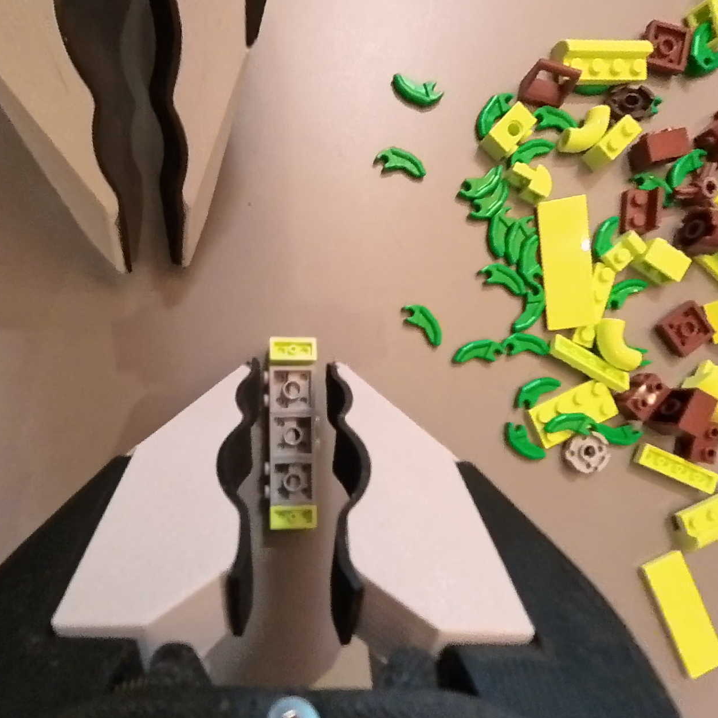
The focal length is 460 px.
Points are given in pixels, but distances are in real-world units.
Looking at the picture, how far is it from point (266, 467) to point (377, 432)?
0.072m

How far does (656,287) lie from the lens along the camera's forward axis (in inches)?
8.02

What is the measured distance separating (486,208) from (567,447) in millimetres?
95

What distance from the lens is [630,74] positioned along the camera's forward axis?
201mm

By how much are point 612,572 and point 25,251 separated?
0.250 metres

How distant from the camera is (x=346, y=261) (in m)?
0.178

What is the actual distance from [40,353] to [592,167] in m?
0.217

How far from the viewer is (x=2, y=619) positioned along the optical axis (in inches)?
2.12

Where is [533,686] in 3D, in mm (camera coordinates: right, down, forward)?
(21, 41, 57)

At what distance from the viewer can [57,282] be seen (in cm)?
15.3

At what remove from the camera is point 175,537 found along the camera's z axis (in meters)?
0.070

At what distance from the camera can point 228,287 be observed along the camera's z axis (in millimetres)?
167

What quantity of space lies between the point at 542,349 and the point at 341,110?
0.116 m

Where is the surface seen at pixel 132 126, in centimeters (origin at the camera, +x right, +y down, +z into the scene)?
(-8.3, -8.2, 16.5)

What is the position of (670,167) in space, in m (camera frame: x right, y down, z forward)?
(0.117, -0.072, 0.209)

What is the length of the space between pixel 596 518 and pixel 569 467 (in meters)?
0.023

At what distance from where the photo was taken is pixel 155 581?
0.204 feet

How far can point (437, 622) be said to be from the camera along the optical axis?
63mm
